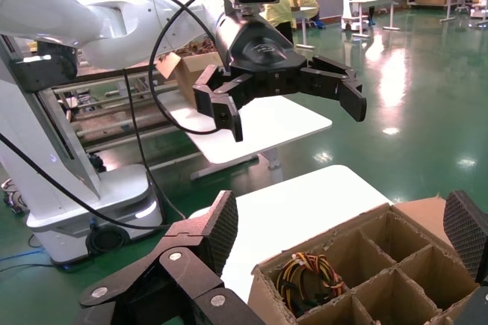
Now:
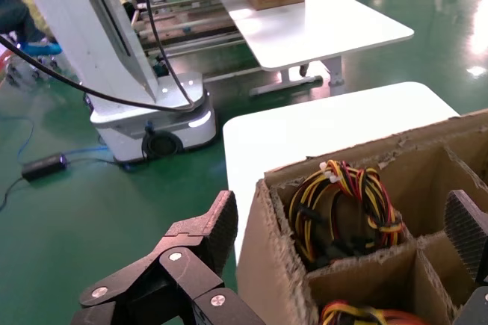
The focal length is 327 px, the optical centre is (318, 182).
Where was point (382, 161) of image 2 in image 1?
[325, 246]
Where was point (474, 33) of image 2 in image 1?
[381, 107]
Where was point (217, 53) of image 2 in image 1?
[153, 141]
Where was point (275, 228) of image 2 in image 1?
[273, 297]
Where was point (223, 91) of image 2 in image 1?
[163, 177]
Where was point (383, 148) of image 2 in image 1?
[325, 238]
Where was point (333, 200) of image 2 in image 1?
[301, 275]
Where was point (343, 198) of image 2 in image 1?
[306, 272]
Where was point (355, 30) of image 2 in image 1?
[285, 124]
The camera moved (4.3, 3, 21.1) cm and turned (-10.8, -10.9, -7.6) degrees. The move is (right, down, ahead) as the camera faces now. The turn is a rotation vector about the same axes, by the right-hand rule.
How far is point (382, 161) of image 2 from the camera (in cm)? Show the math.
Same point in image 1: (325, 246)
Lens distortion: small
Corrected for the turn = (325, 246) rotated by (10.8, 10.9, 7.6) degrees = (383, 189)
Parallax in y = 189 - 161 = 28 px
Pixels from centre = 189 - 182 = 7 px
Depth = (focal length * move down - pixels from centre * move ahead) / parallax = (327 * 3 - 7 * 21.1) / 28 = (981 - 147.7) / 28 = 833.3 / 28 = 29.8 cm
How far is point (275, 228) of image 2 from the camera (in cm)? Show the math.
Same point in image 1: (273, 297)
Lens distortion: small
Corrected for the turn = (273, 297) rotated by (10.8, 10.9, 7.6) degrees = (326, 228)
Parallax in x = 326 - 275 = 51 px
Pixels from centre = 326 - 318 = 8 px
Depth = (focal length * move right - pixels from centre * move ahead) / parallax = (327 * 4.3 - 8 * 21.1) / 51 = (1406.1 - 168.8) / 51 = 1237.3 / 51 = 24.3 cm
